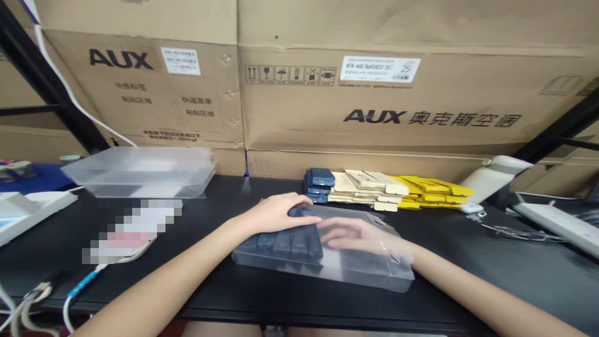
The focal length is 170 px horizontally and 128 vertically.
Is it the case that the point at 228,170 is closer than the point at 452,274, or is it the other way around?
the point at 452,274

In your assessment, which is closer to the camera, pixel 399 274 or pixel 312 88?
pixel 399 274

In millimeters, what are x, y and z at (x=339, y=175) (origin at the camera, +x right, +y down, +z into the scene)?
(112, 28, 483)

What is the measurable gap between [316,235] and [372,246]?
0.085m

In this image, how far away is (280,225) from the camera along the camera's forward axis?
0.255 metres

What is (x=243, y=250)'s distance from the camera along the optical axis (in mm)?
223

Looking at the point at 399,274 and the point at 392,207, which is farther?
the point at 392,207

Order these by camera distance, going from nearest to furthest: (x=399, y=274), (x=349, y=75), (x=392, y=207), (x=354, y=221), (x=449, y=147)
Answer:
1. (x=399, y=274)
2. (x=354, y=221)
3. (x=349, y=75)
4. (x=392, y=207)
5. (x=449, y=147)

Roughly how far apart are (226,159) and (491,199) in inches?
31.15

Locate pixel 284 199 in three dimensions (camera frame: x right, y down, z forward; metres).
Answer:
(-0.026, 0.072, 0.279)

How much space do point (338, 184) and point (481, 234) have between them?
32.7 cm

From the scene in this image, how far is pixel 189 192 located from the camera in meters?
0.375

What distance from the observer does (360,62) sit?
350 mm

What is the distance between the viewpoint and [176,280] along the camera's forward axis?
6.48 inches

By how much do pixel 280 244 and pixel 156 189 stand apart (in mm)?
362

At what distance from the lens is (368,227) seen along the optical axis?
0.283 meters

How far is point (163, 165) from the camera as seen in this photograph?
398mm

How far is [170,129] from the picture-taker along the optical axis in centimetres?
40.8

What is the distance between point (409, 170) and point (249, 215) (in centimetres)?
49.3

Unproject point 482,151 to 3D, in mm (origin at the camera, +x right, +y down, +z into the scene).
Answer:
(470, -55, 486)

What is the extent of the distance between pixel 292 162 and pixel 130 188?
0.425 meters

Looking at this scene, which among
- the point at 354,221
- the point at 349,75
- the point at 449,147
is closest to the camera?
the point at 354,221

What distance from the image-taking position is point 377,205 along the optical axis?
16.55 inches
